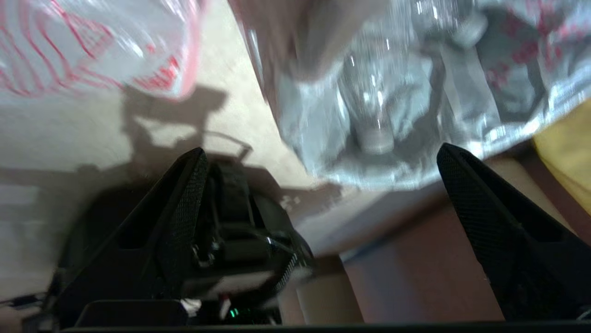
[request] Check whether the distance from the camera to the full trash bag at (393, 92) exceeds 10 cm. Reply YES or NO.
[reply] YES
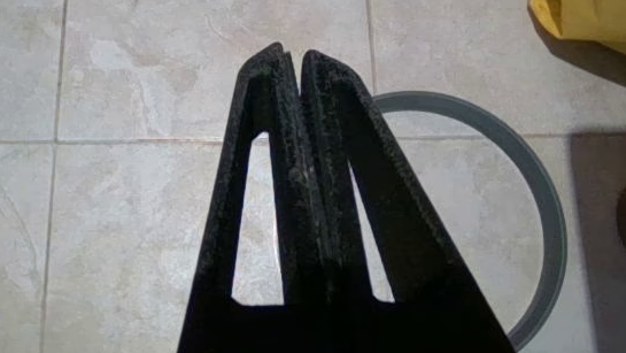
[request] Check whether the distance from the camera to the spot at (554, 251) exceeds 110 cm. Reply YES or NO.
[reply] NO
